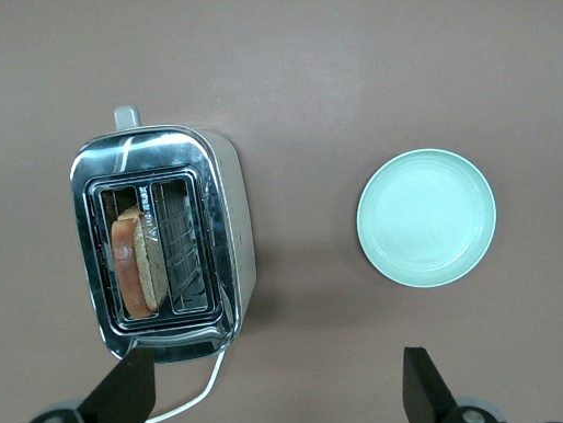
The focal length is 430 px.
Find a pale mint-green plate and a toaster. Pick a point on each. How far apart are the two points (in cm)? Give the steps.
Pale mint-green plate: pixel (426, 213), depth ~ 61.2 cm
Toaster: pixel (177, 172), depth ~ 42.4 cm
Gap in the image plane ~ 30.5 cm
Depth gap = 61.2 - 42.4 = 18.8 cm
Straight-line distance = sqrt(gap in the image plane**2 + depth gap**2) = sqrt(30.5**2 + 18.8**2) = 35.8 cm
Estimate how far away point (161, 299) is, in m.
0.435
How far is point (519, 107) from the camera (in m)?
0.604
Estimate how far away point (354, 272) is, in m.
0.625
